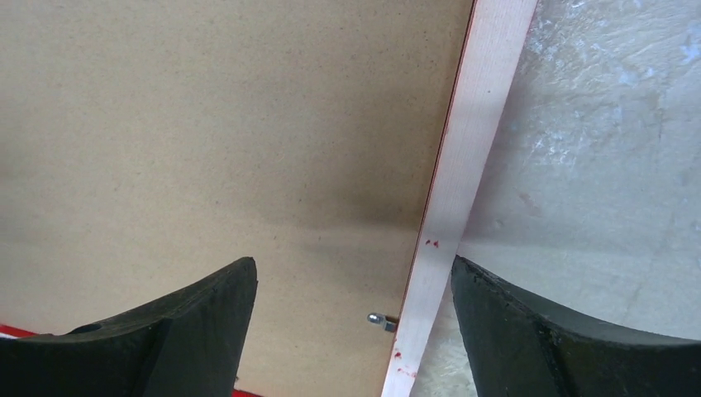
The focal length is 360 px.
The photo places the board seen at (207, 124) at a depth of 0.16 meters.
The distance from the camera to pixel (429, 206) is 0.14 meters.
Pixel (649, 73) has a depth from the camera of 0.11 meters.
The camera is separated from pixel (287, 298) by 0.21 meters.
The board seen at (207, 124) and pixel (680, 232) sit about 0.20 meters from each other.
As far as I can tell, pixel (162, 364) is 0.08 meters from the camera.
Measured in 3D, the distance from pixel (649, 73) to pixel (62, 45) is 0.23 meters.
